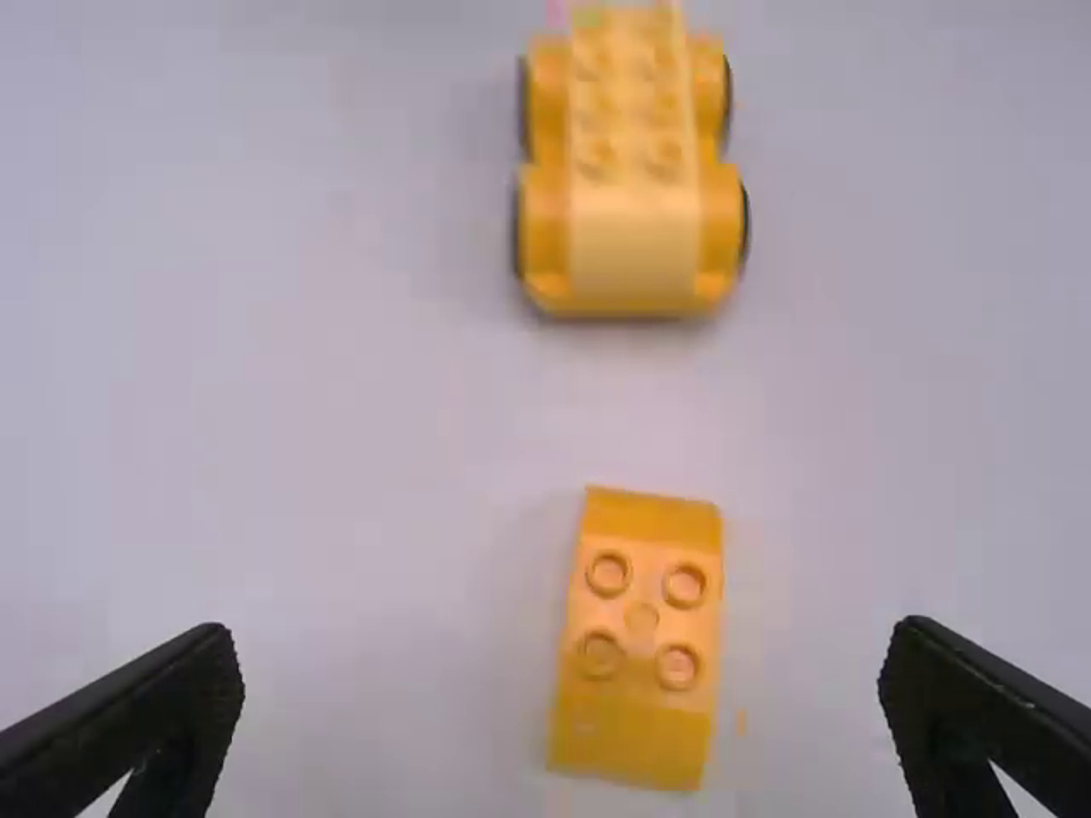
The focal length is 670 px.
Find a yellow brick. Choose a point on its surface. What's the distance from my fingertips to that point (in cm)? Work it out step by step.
Where the fingertips would meet: pixel (563, 657), depth ≈ 9.5 cm
Yellow brick: pixel (636, 641), depth ≈ 13.1 cm
Ahead = object depth − fingertip depth = 13.1 − 9.5 = 3.6 cm
Right of the fingertips ≈ 1.5 cm
Down from the fingertips ≈ 1.0 cm
Distance = √(ahead² + right² + down²) = √(3.6² + 1.5² + 1.0²) = 4.0 cm
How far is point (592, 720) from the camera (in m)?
0.130
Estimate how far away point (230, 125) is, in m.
0.217
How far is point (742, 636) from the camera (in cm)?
15.3
